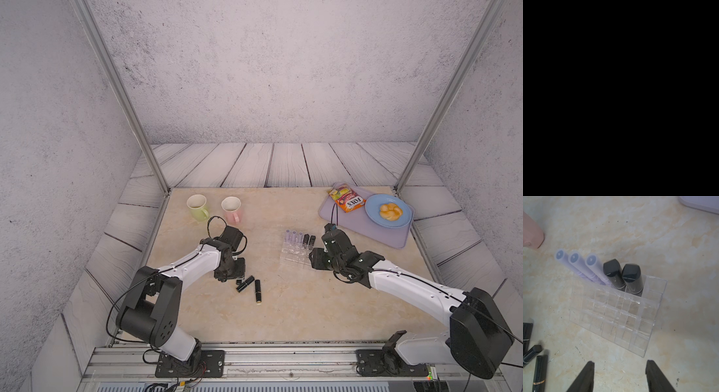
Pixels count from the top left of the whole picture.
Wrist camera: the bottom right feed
<question>What lateral offset do the fingertips have to make up to be aligned with the organizer near 613,318? Use mm.</question>
<answer>Left 14 mm</answer>
<question>What's the range from the camera to the organizer near 613,318? Use mm.</question>
<answer>213 mm</answer>
